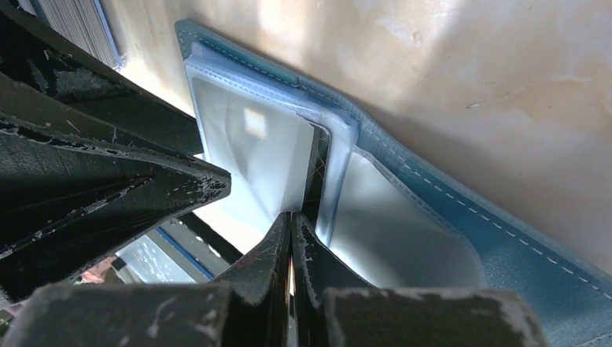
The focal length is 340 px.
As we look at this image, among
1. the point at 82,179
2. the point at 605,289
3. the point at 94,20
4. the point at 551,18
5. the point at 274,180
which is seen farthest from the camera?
the point at 94,20

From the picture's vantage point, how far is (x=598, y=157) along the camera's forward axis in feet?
0.23

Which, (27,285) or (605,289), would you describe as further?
(27,285)

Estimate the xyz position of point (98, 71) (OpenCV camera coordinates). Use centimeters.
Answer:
(-7.2, -3.5, 11.6)

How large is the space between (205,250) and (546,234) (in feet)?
0.87

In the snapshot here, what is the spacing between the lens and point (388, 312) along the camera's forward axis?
1.27 inches

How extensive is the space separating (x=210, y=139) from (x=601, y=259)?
0.435 ft

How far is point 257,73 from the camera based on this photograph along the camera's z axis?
0.11 m

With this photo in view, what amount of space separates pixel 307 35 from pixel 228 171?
0.220 ft

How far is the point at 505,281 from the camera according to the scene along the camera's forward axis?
0.317 feet

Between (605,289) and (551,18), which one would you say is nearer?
(551,18)

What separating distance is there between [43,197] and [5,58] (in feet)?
0.14

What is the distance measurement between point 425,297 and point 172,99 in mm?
168

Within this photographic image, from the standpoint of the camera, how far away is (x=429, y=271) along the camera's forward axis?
114 mm

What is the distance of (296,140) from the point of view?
112 mm

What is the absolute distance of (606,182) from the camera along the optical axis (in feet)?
0.23

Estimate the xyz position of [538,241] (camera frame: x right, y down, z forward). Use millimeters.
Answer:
(58, 17, 85)

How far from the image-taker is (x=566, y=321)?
0.09m

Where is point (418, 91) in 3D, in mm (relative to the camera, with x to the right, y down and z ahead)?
(28, -21, 86)

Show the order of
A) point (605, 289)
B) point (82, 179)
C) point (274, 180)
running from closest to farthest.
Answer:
point (605, 289)
point (82, 179)
point (274, 180)

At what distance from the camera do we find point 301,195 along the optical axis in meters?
0.13

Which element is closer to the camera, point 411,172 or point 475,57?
point 475,57

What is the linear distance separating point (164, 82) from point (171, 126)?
3.7 cm
